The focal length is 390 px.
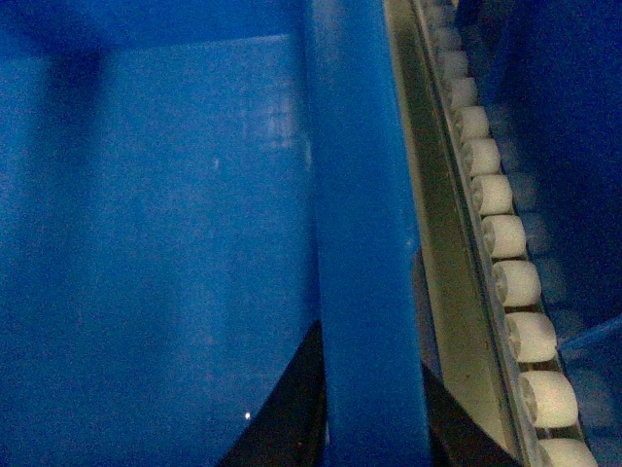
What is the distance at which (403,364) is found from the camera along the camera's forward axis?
0.064 meters

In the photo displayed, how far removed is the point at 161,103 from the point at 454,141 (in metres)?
0.225

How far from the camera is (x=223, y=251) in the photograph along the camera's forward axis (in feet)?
0.763

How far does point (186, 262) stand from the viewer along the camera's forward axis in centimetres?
22.9

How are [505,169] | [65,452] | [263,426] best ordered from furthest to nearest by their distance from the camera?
[505,169] > [65,452] > [263,426]

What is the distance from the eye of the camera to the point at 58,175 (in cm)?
26.1

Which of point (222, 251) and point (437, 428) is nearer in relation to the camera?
point (437, 428)

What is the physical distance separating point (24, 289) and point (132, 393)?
109 mm

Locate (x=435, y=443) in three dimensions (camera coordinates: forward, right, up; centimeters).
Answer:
(6.3, 1.9, -3.3)

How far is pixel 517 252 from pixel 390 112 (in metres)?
0.231

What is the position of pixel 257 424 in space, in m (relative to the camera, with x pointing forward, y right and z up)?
(0.064, -0.010, -0.030)

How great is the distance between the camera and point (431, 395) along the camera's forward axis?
7.2cm

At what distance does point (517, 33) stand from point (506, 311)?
0.193 m

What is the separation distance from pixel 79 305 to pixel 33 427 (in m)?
0.070

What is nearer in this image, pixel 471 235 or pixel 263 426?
pixel 263 426

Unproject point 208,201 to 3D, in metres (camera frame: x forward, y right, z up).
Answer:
(0.243, -0.069, 0.025)

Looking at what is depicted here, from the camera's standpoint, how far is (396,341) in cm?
6.5

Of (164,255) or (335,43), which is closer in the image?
(335,43)

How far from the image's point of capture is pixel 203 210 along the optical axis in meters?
0.240

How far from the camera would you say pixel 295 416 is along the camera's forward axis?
0.211 ft

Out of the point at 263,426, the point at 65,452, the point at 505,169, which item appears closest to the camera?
the point at 263,426

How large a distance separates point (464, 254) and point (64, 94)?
1.021 feet

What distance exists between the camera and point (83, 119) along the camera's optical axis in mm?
268
